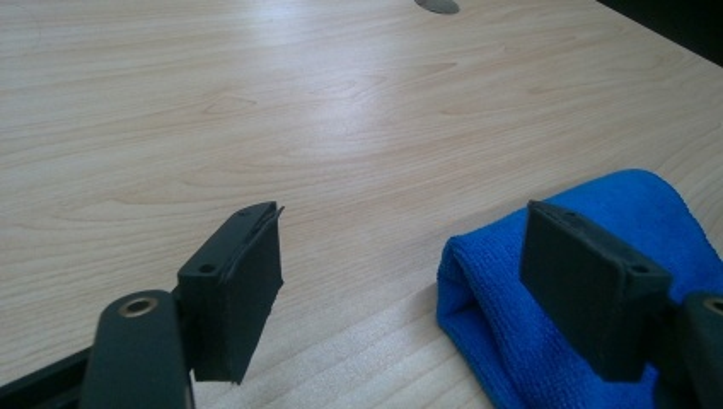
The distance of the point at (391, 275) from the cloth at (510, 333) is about 0.06 metres.
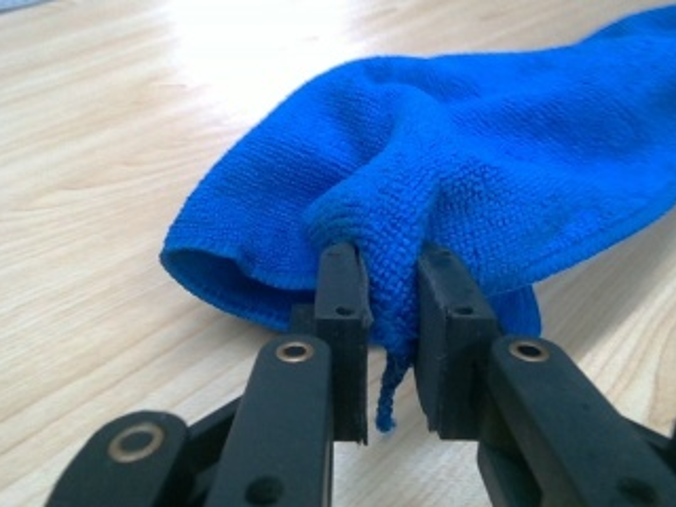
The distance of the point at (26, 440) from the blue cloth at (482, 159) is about 0.17 metres.
